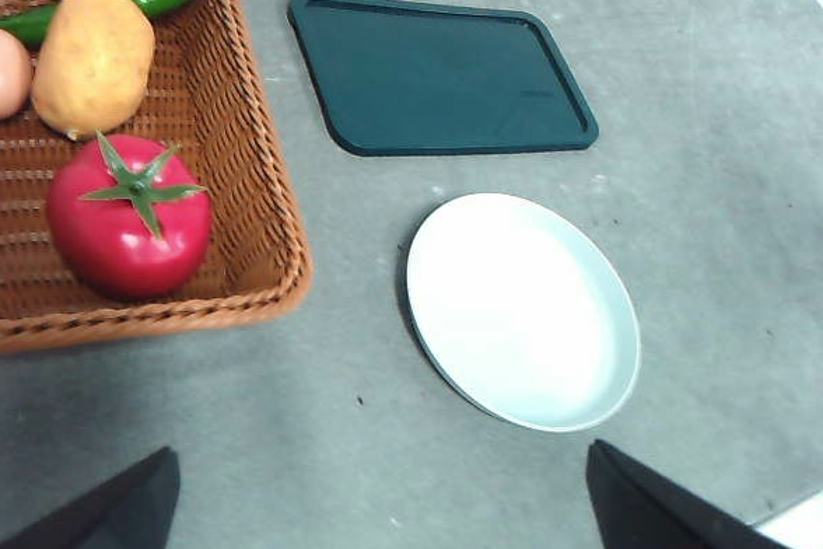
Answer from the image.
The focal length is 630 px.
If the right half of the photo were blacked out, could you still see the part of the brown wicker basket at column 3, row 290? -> Yes
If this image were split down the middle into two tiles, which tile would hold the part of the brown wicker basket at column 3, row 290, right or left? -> Left
